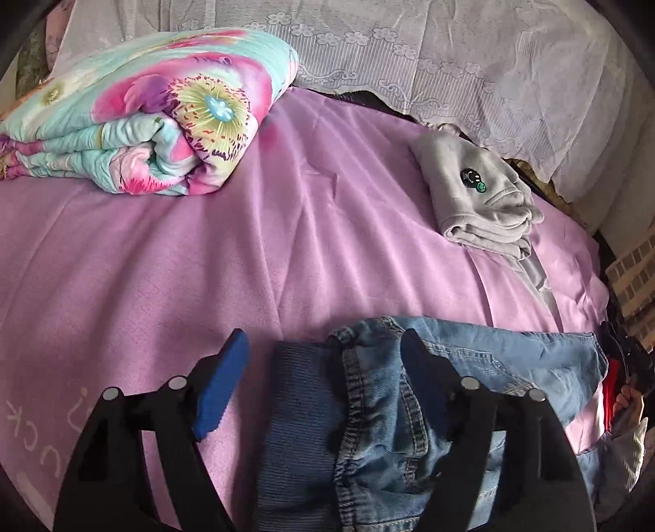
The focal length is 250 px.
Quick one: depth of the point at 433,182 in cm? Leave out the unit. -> 32.6
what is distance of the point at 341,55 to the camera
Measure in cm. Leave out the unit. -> 41.2
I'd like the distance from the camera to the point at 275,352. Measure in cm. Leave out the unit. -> 13.6
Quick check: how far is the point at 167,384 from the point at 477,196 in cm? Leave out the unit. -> 42.5
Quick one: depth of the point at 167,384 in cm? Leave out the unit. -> 7.0
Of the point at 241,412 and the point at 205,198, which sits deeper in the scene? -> point at 205,198
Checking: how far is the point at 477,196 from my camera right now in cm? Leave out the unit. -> 33.3
